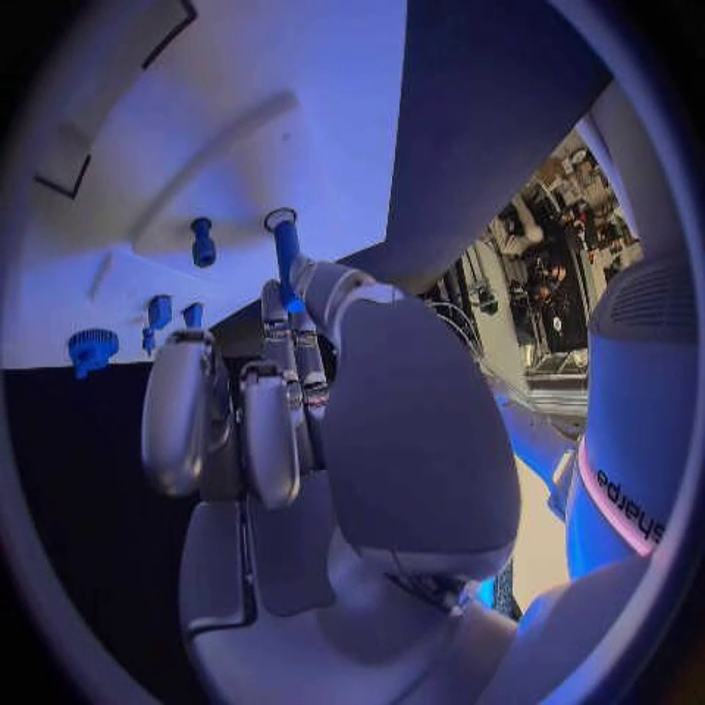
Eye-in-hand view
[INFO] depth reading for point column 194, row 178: 6 cm
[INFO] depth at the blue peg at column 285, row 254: 12 cm
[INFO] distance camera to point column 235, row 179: 7 cm
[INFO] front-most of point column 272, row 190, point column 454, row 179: Point column 272, row 190
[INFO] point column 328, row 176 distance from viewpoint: 10 cm
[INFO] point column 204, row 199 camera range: 7 cm
